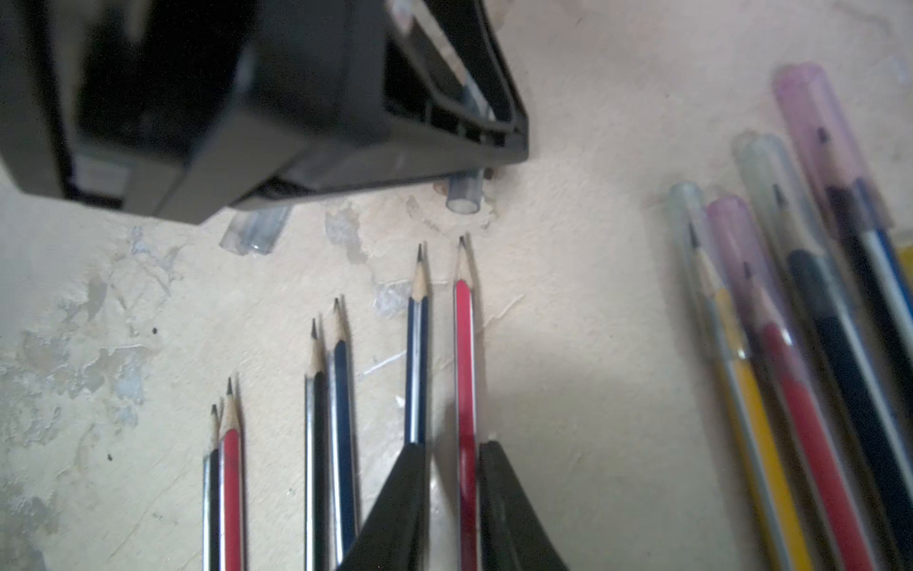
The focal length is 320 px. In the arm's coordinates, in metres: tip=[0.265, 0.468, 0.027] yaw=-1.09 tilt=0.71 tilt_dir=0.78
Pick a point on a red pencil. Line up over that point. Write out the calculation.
Red pencil: pixel (464, 331)
Where the gripper would land: (458, 459)
Error right in the picture ≈ 0.002 m
Error up in the picture ≈ 0.038 m
Picture right, in the arm's axes = (cos(yaw), sin(yaw)) = (cos(-1.09), sin(-1.09)) = (0.462, -0.887)
Picture up, in the arm's axes = (-sin(yaw), cos(yaw)) = (0.887, 0.462)
Move = error right * picture right + error up * picture up = 0.002 * (0.462, -0.887) + 0.038 * (0.887, 0.462) = (0.035, 0.016) m
Goal = tip + move = (0.265, 0.468) + (0.035, 0.016) = (0.300, 0.484) m
Length of the move = sqrt(0.035^2 + 0.016^2) = 0.038 m
Lined up to begin with (within 0.02 m)? 0.038 >= 0.02, so no
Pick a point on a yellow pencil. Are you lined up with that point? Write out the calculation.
Yellow pencil: pixel (724, 334)
Where the gripper would land: (458, 459)
Error right in the picture ≈ 0.074 m
Error up in the picture ≈ 0.036 m
Picture right, in the arm's axes = (cos(yaw), sin(yaw)) = (cos(-1.09), sin(-1.09)) = (0.462, -0.887)
Picture up, in the arm's axes = (-sin(yaw), cos(yaw)) = (0.887, 0.462)
Move = error right * picture right + error up * picture up = 0.074 * (0.462, -0.887) + 0.036 * (0.887, 0.462) = (0.066, -0.049) m
Goal = tip + move = (0.265, 0.468) + (0.066, -0.049) = (0.331, 0.419) m
Length of the move = sqrt(0.066^2 + (-0.049)^2) = 0.082 m
Lined up (within 0.02 m)? 0.082 >= 0.02, so no
